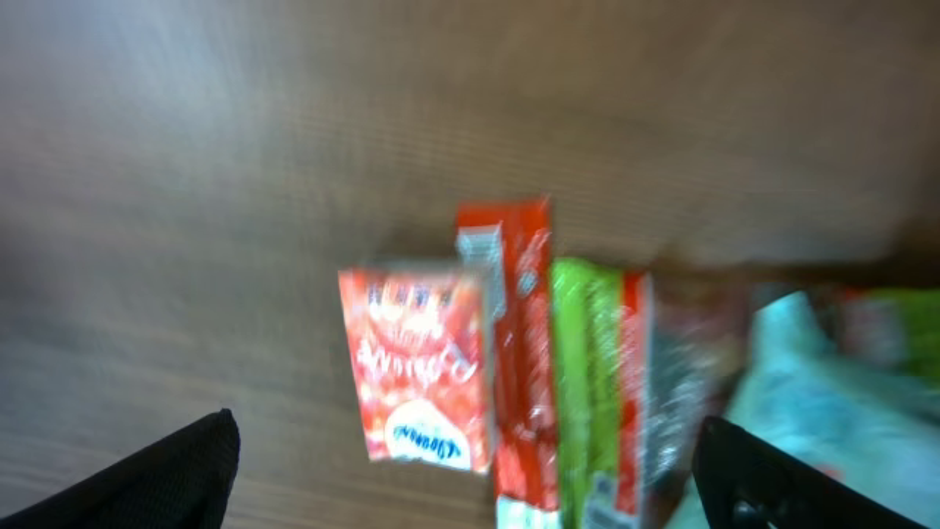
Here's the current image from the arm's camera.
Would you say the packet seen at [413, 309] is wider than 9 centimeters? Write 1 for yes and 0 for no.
0
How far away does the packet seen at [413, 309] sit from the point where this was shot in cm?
Roughly 15.8 centimeters from the viewpoint.
